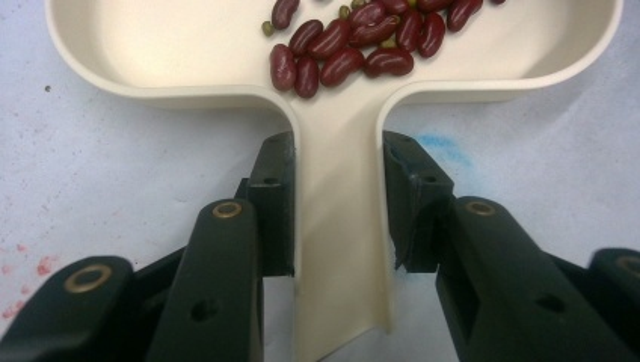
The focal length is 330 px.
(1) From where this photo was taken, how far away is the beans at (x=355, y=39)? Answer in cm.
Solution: 10.5 centimeters.
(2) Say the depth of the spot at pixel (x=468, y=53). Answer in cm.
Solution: 10.8 centimeters.
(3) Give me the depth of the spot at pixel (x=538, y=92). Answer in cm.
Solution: 11.3 centimeters.
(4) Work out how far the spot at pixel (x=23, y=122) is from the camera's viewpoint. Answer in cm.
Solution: 11.6 centimeters.
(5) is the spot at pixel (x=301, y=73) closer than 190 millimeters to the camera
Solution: Yep.
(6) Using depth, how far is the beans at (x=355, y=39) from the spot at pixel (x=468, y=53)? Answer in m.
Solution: 0.038 meters.
